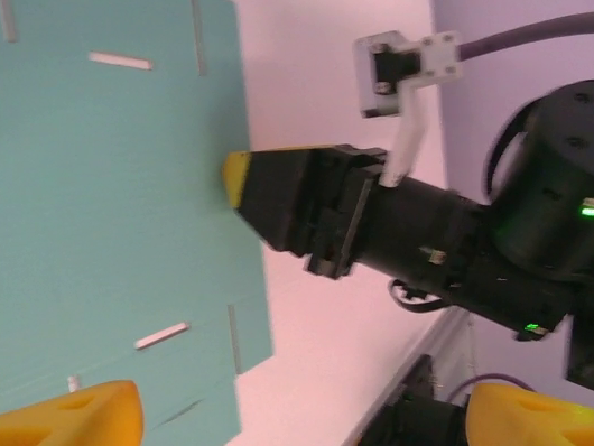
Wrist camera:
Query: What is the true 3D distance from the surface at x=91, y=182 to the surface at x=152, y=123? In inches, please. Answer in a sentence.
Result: The distance of the surface at x=91, y=182 from the surface at x=152, y=123 is about 1.9 inches.
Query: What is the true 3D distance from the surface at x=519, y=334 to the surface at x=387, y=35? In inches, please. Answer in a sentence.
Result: The distance of the surface at x=519, y=334 from the surface at x=387, y=35 is about 6.4 inches.
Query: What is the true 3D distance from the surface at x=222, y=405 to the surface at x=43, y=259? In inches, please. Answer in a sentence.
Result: The distance of the surface at x=222, y=405 from the surface at x=43, y=259 is about 5.6 inches.
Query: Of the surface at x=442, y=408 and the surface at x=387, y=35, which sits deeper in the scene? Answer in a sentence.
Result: As for the surface at x=442, y=408 and the surface at x=387, y=35, the farther away is the surface at x=442, y=408.
